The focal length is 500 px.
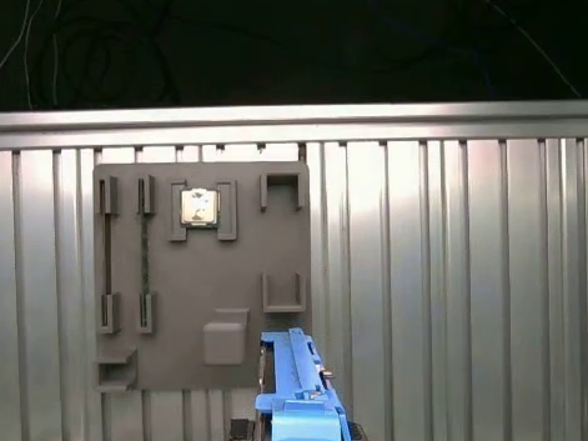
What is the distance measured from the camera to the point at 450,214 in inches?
19.35

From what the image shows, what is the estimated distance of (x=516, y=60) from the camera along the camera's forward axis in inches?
54.10

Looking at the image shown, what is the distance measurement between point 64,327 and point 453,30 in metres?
1.27

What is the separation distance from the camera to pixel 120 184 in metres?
0.46

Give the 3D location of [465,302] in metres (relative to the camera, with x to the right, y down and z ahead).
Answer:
(0.168, 0.081, 0.488)

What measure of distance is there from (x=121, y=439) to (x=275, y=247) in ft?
0.78

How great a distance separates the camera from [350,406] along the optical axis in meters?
0.47

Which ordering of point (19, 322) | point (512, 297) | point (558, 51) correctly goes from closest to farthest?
point (19, 322) → point (512, 297) → point (558, 51)

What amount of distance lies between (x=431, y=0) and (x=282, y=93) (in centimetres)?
46.7

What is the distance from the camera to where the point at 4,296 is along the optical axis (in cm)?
45.9

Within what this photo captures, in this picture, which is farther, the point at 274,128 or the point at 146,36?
the point at 146,36

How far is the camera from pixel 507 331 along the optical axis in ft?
1.60

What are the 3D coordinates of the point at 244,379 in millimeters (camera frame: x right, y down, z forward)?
(-48, 153, 466)

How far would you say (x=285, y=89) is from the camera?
1.32 meters

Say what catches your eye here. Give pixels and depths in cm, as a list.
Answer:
- ribbed metal table (496, 296): 49.0 cm
- disk (200, 206): 45.7 cm
- grey fixture plate (202, 275): 46.5 cm

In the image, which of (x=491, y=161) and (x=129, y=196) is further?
(x=491, y=161)

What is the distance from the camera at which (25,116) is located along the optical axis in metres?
0.47

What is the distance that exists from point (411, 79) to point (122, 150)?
104.8 cm
